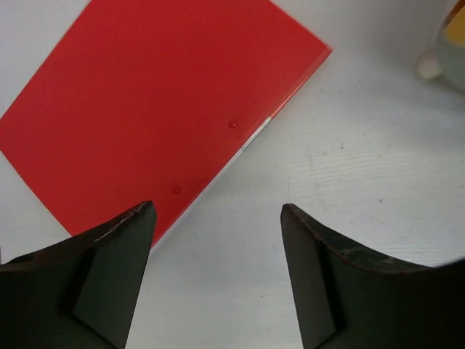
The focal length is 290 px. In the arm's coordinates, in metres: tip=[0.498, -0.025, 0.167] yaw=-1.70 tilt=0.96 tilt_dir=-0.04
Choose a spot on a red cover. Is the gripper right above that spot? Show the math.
Red cover: pixel (152, 91)
Going straight down, the gripper lands at: (241, 203)
Error right in the image ≈ -0.091 m
Error up in the image ≈ 0.115 m
Image right, in the arm's axes = (cos(yaw), sin(yaw)) = (cos(-1.70), sin(-1.70)) = (-0.129, -0.992)
Image up, in the arm's axes = (-sin(yaw), cos(yaw)) = (0.992, -0.129)
Move = error right · image right + error up · image up = -0.091 · (-0.129, -0.992) + 0.115 · (0.992, -0.129) = (0.126, 0.075) m
Goal = tip + move = (0.498, -0.025) + (0.126, 0.075) = (0.624, 0.050) m
Length of the move = √(0.126² + 0.075²) = 0.147 m
Lined up (within 0.02 m)? 0.147 ≥ 0.02, so no
